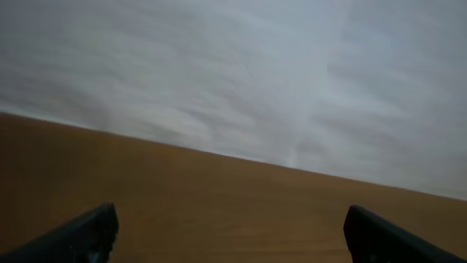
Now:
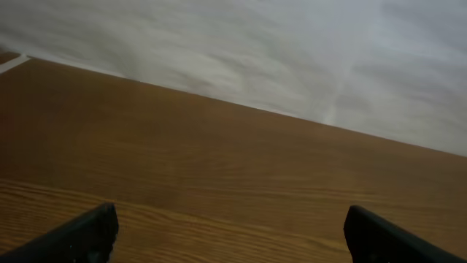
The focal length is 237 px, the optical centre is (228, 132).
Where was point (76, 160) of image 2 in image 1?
[45, 230]
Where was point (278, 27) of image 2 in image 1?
[240, 85]
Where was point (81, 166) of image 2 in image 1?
hidden
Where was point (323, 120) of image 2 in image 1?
[286, 163]
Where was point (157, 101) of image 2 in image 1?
[129, 154]
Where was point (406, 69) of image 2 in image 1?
[352, 118]
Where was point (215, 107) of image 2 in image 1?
[185, 157]
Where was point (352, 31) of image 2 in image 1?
[304, 87]
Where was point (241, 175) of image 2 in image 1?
[206, 232]
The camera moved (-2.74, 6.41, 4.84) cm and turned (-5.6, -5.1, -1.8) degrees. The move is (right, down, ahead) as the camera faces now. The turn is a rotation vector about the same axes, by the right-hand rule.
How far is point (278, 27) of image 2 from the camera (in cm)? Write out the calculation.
Same point in image 1: (240, 85)
Lens distortion: small
Without the rotation = (240, 85) rotated by (5.6, 5.1, 1.8) degrees = (264, 61)
Disparity in y = 61 - 27 = 34 px
Pixels from centre = 61 - 132 = -71 px
Depth = (focal length × move down - pixels from centre × move ahead) / disparity = (237 × 6.41 - (-71) × 4.84) / 34 = (1519.17 - (-343.64)) / 34 = 1862.81 / 34 = 54.8 cm
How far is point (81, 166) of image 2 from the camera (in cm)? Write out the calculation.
Same point in image 1: hidden, so can't triangulate
Estimated depth ≈ 33.9 cm
